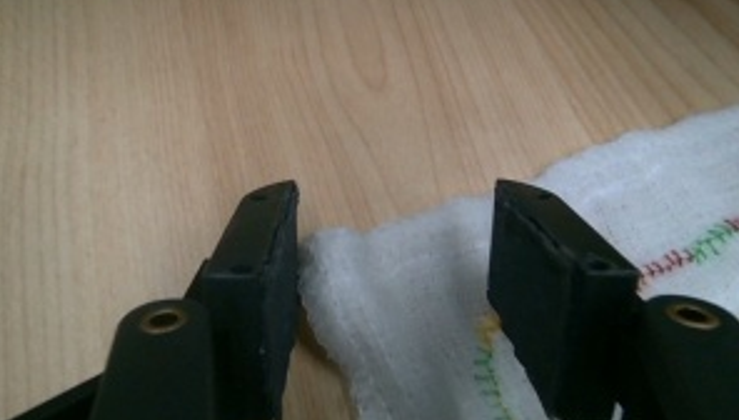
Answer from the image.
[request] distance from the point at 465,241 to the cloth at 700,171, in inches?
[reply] 2.5 in
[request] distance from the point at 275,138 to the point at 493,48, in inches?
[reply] 2.5 in
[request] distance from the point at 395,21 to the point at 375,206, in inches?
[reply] 2.2 in
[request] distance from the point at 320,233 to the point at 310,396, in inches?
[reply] 1.3 in
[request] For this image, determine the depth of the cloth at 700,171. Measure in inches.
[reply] 5.3 in
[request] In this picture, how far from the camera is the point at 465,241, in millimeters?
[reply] 118 mm
